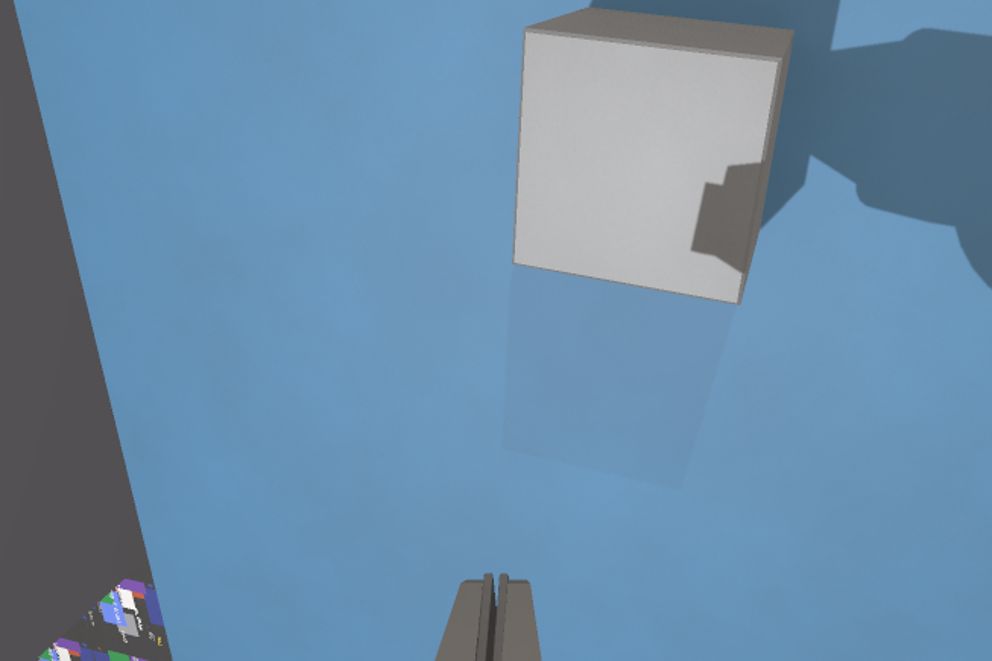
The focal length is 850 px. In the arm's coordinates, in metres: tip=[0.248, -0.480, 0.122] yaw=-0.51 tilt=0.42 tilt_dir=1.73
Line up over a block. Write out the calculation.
Block: pixel (646, 148)
Spot straight below the gripper: (681, 241)
Offset right in the image ≈ -0.001 m
Offset up in the image ≈ 0.041 m
Image right, in the arm's axes = (cos(yaw), sin(yaw)) = (cos(-0.51), sin(-0.51)) = (0.873, -0.488)
Image up, in the arm's axes = (-sin(yaw), cos(yaw)) = (0.488, 0.873)
Move = offset right × image right + offset up × image up = -0.001 × (0.873, -0.488) + 0.041 × (0.488, 0.873) = (0.019, 0.036) m
New position = tip + move = (0.248, -0.480) + (0.019, 0.036) = (0.267, -0.444) m
Length of the move = √(0.019² + 0.036²) = 0.041 m
Lined up before moving (within 0.02 m)? 0.041 ≥ 0.02, so no
